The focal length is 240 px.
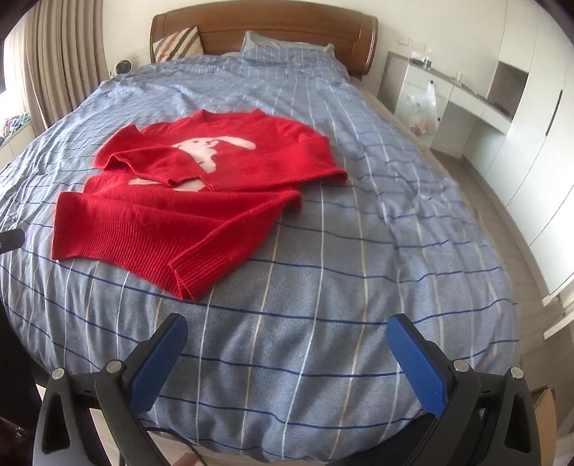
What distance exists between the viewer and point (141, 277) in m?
0.195

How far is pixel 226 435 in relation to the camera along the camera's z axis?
0.158 meters

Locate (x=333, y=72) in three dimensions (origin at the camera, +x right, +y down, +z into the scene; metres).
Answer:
(0.253, -0.880, 1.042)

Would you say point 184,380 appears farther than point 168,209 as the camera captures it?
No

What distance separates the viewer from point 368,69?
1420 mm

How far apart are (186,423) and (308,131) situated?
1.601 feet

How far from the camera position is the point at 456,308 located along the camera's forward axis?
19.4 cm

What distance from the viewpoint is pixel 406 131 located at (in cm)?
68.8

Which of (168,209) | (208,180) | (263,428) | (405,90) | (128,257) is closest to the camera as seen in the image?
(263,428)

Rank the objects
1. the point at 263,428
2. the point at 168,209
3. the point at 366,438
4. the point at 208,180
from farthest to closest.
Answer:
the point at 208,180 → the point at 168,209 → the point at 263,428 → the point at 366,438

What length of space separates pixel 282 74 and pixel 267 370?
46.25 inches

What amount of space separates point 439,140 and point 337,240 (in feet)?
7.890

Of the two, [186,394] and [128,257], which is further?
[128,257]

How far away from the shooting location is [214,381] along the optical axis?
0.175 meters

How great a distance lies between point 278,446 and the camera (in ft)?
0.496

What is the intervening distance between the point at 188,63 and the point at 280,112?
43.02 inches

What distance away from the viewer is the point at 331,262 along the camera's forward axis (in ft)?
0.755

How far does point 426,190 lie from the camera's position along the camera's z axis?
0.344m

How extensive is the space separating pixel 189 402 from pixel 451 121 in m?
2.637

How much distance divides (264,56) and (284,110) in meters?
1.036

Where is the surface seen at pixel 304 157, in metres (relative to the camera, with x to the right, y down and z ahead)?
(0.025, -0.109, 0.326)

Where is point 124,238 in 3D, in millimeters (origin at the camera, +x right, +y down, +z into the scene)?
(-173, 4, 206)

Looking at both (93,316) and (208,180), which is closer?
(93,316)
